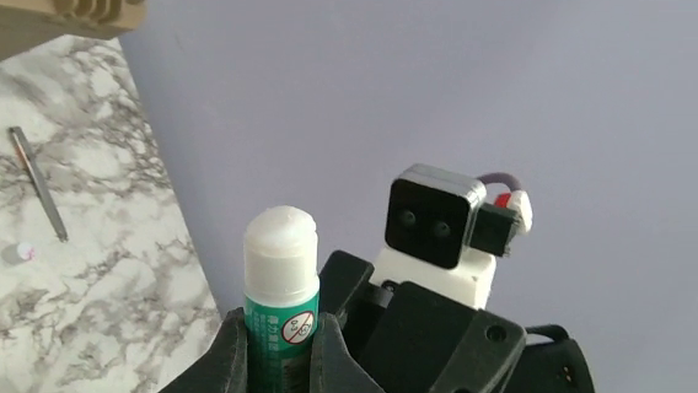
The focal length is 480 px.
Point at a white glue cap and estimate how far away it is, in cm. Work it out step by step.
Location: (282, 238)
Opposite edges: (281, 206), (281, 300)
Span in pixels = 300 − 206 = 94 px
Physical span ≈ 2.2 cm
Depth = focal length × physical span ÷ span in pixels = 480 × 2.2 ÷ 94 = 11.2 cm
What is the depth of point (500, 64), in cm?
62.4
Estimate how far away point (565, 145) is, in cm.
63.7
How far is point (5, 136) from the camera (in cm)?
50.3
